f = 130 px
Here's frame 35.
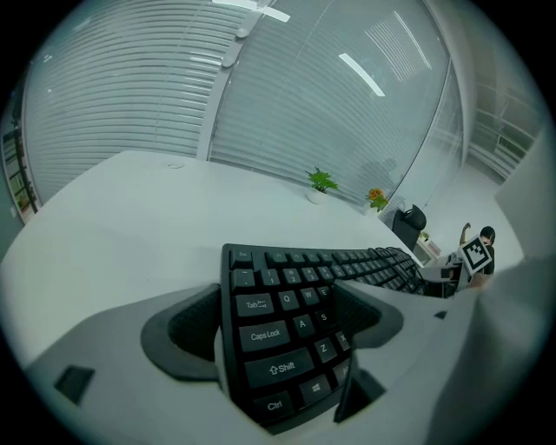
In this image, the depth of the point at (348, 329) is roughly 6.7 centimetres.
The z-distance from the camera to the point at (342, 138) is 43.3 centimetres.
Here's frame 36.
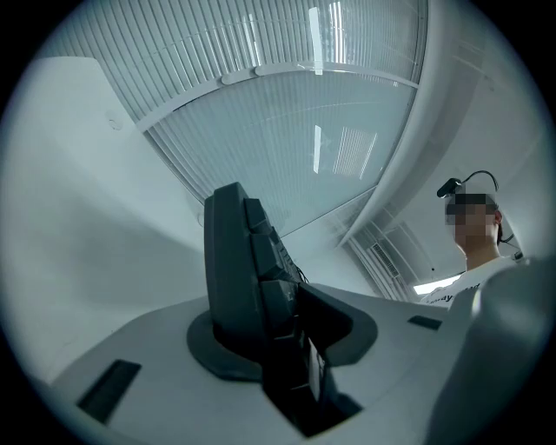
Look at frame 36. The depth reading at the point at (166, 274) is 21.2 centimetres.
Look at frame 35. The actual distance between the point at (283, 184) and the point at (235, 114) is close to 27.5 centimetres.
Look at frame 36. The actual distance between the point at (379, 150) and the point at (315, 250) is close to 188.2 centimetres.
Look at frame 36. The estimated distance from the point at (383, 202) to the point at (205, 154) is 257.1 centimetres.
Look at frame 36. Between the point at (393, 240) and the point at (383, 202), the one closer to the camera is the point at (383, 202).
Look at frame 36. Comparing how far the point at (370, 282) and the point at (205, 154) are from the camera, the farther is the point at (370, 282).
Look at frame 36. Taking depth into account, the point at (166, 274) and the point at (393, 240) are 340.9 centimetres apart.
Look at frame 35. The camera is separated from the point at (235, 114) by 31.6 centimetres.
